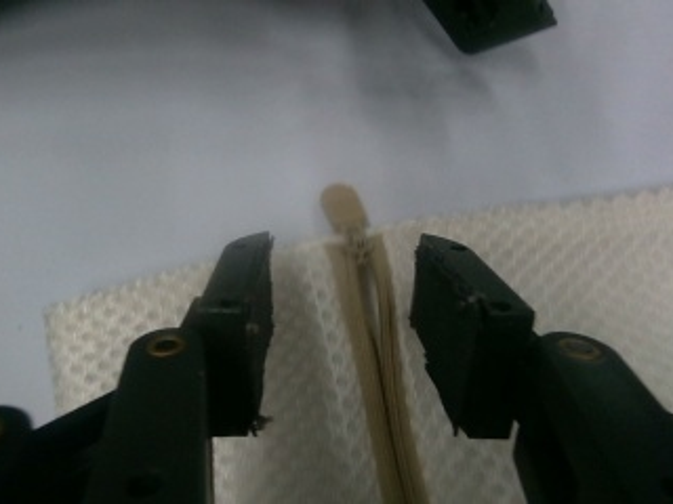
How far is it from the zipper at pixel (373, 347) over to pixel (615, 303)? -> 6.7 cm
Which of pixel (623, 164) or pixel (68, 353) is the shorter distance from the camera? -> pixel (68, 353)
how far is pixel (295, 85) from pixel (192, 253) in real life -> 6.5 cm
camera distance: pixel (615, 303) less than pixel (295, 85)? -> yes
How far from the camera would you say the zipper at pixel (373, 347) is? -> 12.2 cm
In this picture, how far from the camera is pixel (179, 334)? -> 6.8 cm
